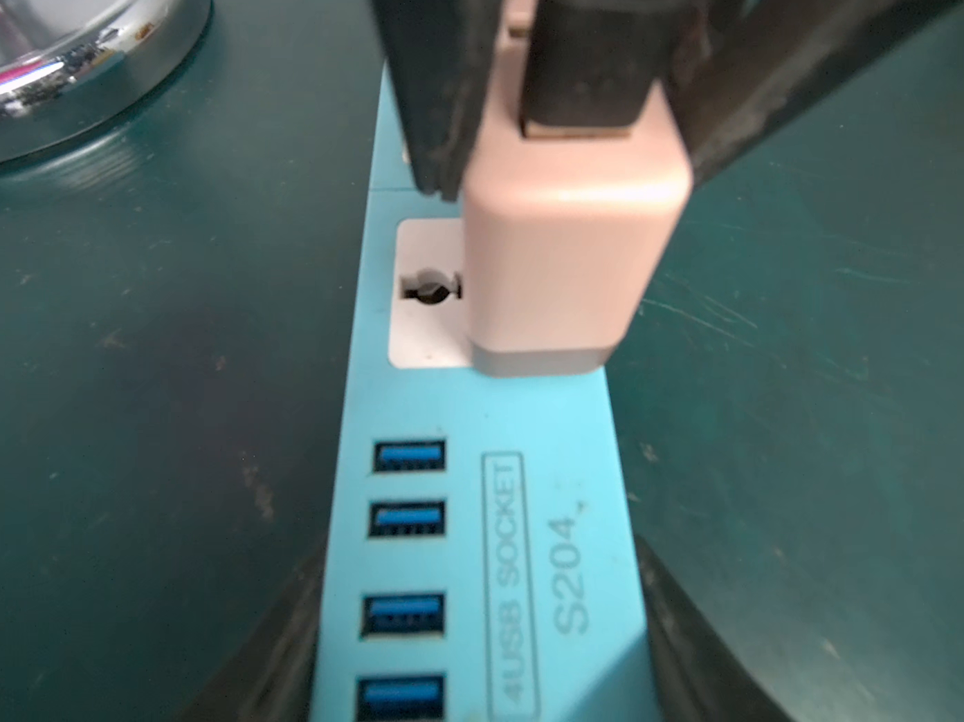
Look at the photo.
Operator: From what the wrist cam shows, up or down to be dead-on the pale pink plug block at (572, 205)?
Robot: up
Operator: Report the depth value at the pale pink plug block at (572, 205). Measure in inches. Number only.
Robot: 2.3
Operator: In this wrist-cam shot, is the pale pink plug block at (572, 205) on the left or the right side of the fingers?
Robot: right
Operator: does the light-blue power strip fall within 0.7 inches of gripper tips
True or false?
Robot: false
